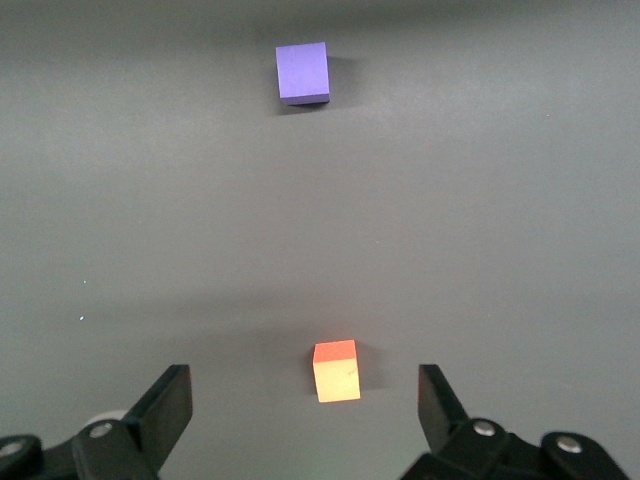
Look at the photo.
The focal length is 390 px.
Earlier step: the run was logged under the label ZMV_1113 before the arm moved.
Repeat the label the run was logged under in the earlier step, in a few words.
ZMV_1113
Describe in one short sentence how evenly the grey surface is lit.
The surface is lit unevenly, with darker areas toward the top edge.
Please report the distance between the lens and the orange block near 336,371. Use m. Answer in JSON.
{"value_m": 0.540}
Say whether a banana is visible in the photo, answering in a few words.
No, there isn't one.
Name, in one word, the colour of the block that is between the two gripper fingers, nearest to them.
Orange
